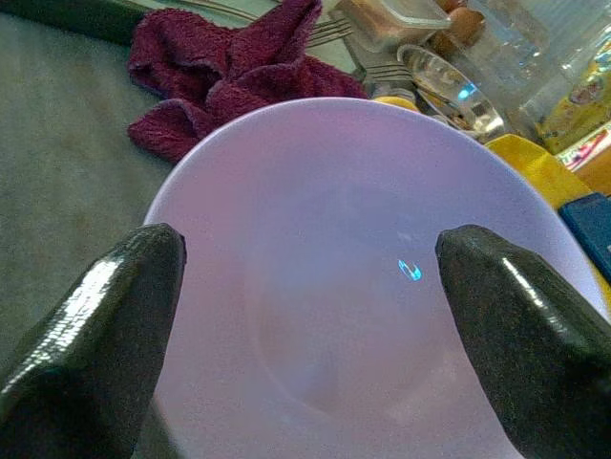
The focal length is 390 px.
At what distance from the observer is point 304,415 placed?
124mm

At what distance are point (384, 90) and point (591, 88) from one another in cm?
32.6

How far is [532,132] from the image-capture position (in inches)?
17.82

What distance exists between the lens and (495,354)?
7.4 centimetres

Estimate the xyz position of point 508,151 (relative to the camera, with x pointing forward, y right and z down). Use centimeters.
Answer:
(29.4, 15.5, -5.5)

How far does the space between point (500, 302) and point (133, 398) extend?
69mm

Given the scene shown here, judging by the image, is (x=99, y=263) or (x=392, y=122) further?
(x=392, y=122)

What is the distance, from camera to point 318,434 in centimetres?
11.9

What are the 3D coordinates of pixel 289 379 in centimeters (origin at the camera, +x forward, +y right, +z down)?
(13.2, -0.5, 5.3)

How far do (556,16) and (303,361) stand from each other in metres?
0.616

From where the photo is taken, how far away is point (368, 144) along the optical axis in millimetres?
155

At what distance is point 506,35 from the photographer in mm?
492

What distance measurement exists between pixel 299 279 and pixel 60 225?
9.1 centimetres

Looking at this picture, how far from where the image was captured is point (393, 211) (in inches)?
6.42

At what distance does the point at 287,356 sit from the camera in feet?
0.448

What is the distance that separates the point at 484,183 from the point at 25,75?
0.203m

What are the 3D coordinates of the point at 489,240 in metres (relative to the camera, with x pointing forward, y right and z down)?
(0.083, 0.040, 0.004)

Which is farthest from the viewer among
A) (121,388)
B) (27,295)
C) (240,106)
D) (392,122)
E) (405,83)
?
(405,83)

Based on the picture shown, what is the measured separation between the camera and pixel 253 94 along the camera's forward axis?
0.201 meters

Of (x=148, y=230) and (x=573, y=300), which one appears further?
(x=148, y=230)

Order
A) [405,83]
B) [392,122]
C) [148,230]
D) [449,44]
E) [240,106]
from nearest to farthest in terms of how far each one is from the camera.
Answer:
[148,230] → [392,122] → [240,106] → [405,83] → [449,44]

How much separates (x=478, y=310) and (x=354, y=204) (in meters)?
0.088

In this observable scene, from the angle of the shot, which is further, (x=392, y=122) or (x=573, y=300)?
(x=392, y=122)
